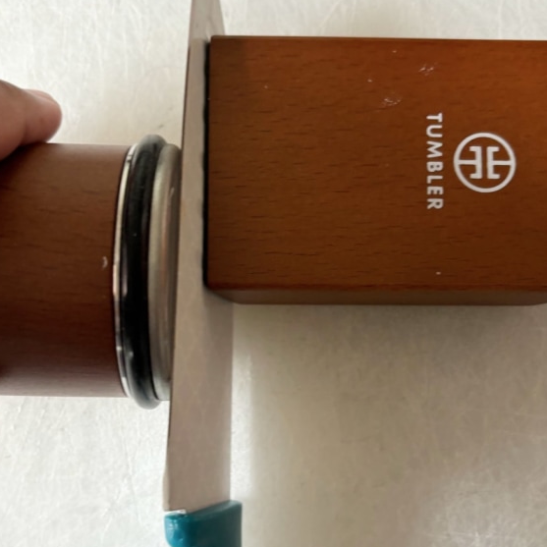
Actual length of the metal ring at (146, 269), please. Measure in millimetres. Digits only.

56

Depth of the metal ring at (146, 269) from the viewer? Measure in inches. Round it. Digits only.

9

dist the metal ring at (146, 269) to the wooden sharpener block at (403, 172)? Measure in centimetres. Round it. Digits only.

6

